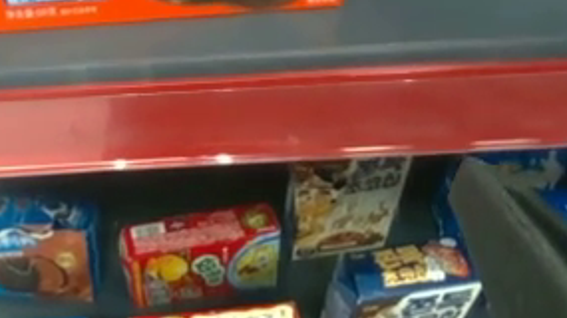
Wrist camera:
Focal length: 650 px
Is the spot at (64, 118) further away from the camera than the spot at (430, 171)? no
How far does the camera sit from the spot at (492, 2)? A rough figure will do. 31 cm
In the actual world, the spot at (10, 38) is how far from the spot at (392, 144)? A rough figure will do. 17 cm
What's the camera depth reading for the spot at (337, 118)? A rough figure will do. 29 cm
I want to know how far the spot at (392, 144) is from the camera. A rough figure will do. 30 cm
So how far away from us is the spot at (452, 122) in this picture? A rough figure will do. 30 cm
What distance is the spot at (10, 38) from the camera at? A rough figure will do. 27 cm
